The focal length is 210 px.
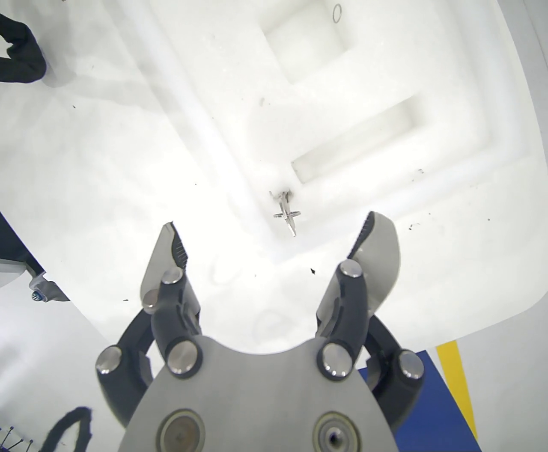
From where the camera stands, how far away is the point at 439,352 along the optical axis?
95.1cm

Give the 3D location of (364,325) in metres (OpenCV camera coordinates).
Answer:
(0.034, 0.036, 0.068)

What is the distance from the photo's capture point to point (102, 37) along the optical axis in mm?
169

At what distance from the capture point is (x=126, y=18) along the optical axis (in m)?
0.161

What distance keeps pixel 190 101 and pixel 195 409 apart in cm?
17.3

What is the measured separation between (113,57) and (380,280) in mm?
270

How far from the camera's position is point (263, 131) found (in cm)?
14.9

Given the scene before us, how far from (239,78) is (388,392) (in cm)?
18.3

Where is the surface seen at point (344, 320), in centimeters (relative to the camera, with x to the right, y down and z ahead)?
(2.7, 3.5, 6.8)

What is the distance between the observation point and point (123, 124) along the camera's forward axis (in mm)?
194

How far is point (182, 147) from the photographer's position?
19.3 centimetres

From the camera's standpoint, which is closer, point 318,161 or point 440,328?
point 318,161

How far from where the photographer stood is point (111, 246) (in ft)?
0.812

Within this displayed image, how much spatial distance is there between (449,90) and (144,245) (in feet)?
1.021

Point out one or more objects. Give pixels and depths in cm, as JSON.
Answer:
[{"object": "key", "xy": [287, 214], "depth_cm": 16.5}, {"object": "white foam tray", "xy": [385, 129], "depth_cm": 13.6}]

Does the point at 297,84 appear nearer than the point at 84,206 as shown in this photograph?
Yes

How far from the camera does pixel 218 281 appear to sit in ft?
0.789
